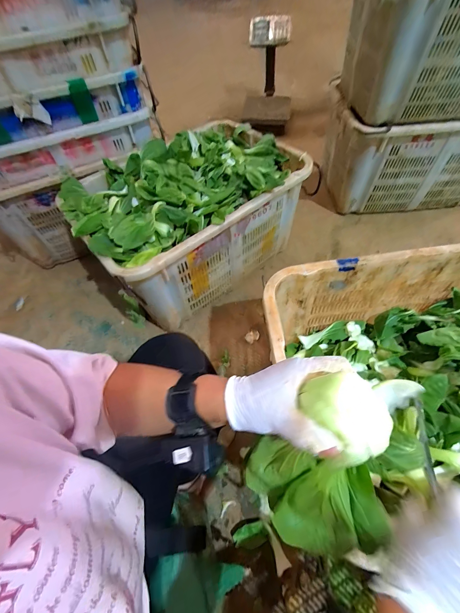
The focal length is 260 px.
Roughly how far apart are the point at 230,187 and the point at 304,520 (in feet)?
2.285

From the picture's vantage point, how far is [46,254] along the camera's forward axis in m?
1.011

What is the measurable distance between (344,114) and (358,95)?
0.068m

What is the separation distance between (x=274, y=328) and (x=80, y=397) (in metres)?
0.327

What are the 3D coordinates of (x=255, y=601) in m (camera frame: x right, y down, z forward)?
(0.052, 0.601, 0.529)

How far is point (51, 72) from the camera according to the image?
655 millimetres

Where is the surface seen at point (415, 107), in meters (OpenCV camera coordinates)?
(0.579, -0.619, 0.810)

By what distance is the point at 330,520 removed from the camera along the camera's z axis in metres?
0.253

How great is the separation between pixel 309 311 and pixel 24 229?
3.242 ft

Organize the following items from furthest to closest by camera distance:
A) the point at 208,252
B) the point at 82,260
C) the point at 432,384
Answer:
the point at 82,260, the point at 208,252, the point at 432,384

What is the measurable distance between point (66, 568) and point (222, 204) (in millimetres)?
654

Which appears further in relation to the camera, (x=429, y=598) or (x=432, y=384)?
(x=432, y=384)

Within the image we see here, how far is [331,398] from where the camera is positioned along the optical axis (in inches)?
7.75

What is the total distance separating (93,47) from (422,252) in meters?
0.930

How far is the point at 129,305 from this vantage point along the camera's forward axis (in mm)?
959

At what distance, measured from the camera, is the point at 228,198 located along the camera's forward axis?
26.92 inches

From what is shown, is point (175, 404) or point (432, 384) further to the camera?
point (432, 384)

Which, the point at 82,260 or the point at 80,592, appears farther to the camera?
the point at 82,260

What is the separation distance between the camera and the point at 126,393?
30.4 centimetres

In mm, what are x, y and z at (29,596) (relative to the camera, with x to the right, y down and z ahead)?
(-133, 192, 172)

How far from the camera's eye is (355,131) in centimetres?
91.1

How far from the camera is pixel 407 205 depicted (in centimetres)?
108.0

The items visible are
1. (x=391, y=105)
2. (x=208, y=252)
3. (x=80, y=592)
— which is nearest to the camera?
(x=80, y=592)
